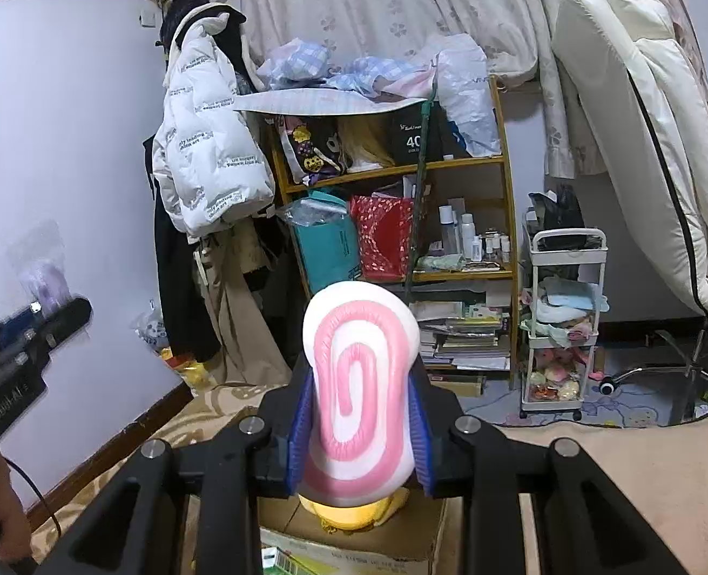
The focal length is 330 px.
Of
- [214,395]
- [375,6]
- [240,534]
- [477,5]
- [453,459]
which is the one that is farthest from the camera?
[375,6]

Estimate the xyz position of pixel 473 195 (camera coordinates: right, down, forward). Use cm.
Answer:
(40.1, -30.5, 103.6)

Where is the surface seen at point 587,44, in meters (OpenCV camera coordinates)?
(0.469, -0.483, 0.405)

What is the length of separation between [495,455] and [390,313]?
0.058 meters

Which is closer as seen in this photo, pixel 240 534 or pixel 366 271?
pixel 240 534

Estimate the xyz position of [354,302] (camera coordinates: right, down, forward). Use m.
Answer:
(0.000, 0.005, 0.111)

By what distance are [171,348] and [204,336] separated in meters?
0.139

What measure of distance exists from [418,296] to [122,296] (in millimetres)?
1078

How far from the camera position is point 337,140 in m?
0.977

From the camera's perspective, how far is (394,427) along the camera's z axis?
0.307 ft

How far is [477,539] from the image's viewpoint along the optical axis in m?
0.043

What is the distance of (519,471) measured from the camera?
0.202 ft

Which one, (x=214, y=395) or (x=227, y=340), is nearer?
(x=214, y=395)

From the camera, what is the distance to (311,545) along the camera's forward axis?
0.635 ft

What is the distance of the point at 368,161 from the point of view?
0.949 meters

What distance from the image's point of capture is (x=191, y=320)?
3.420ft

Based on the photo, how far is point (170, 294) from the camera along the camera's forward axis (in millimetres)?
1006

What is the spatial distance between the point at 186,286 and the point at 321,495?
1.068 metres

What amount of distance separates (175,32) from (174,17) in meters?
0.102

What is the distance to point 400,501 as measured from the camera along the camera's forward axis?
0.987 ft

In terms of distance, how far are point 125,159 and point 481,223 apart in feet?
4.438

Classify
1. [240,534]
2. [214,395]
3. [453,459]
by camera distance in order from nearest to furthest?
[240,534], [453,459], [214,395]

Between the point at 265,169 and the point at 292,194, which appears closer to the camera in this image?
the point at 265,169
